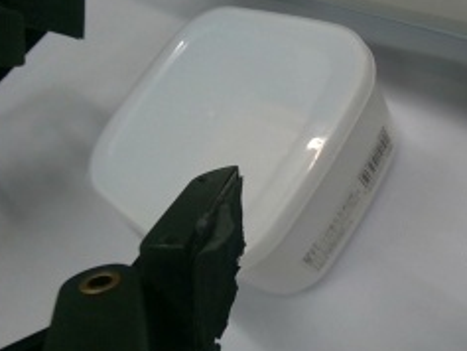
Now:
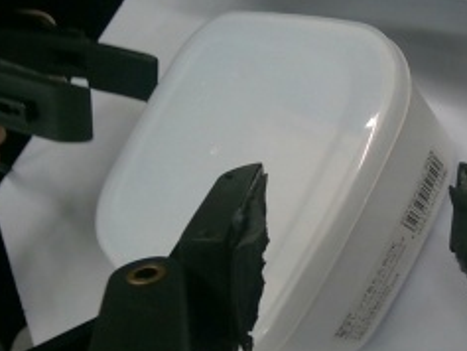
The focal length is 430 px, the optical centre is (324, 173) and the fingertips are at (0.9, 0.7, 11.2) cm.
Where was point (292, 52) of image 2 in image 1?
[281, 43]
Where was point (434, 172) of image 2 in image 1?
[384, 144]
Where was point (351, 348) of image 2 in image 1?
[313, 276]
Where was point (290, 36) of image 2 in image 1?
[280, 31]
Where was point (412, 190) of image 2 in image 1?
[368, 155]
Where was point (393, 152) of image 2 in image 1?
[354, 129]
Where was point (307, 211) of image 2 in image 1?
[281, 174]
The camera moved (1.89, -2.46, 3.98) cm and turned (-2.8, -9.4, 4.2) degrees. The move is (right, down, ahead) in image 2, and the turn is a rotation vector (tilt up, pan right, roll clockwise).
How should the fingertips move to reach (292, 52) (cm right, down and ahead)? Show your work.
In image 1: (281, 43)
Lens distortion: small
Corrected for the turn = (281, 43) rotated by (2.8, 9.4, -4.2) degrees = (341, 21)
Shift in x = 341 − 292 = 49 px
Pixels from centre = 341 − 324 = 17 px
Depth = (focal length × move right − pixels from centre × move ahead) ÷ shift = (430 × 1.89 − 17 × 3.98) ÷ 49 = (812.7 − 67.66) ÷ 49 = 745.04 ÷ 49 = 15.2 cm
Right of the camera = (x − centre x) × depth ÷ focal length = (292 − 324) × 15.2 ÷ 430 = -1.1 cm
Down from the camera = (y − centre y) × depth ÷ focal length = (52 − 173) × 15.2 ÷ 430 = -4.3 cm
From the fingertips = (right, down, depth) − fingertips = (-1.1, -4.3, 15.2) − (0.9, 0.7, 11.2) = (-2.0, -5.0, 4.0) cm
Between the fingers? no
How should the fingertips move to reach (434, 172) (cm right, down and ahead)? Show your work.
In image 1: (384, 144)
Lens distortion: small
Corrected for the turn = (384, 144) rotated by (2.8, 9.4, -4.2) degrees = (456, 114)
Shift in y = 114 − 172 = -58 px
Pixels from centre = 114 − 173 = -59 px
Depth = (focal length × move down − pixels from centre × move ahead) ÷ shift = (430 × (-2.46) − (-59) × 3.98) ÷ (-58) = (-1057.8 − (-234.82)) ÷ (-58) = -822.98 ÷ (-58) = 14.2 cm
Right of the camera = (x − centre x) × depth ÷ focal length = (434 − 324) × 14.2 ÷ 430 = 3.6 cm
Down from the camera = (y − centre y) × depth ÷ focal length = (172 − 173) × 14.2 ÷ 430 = 0.0 cm
From the fingertips = (right, down, depth) − fingertips = (3.6, 0.0, 14.2) − (0.9, 0.7, 11.2) = (2.7, -0.7, 3.0) cm
Between the fingers? no
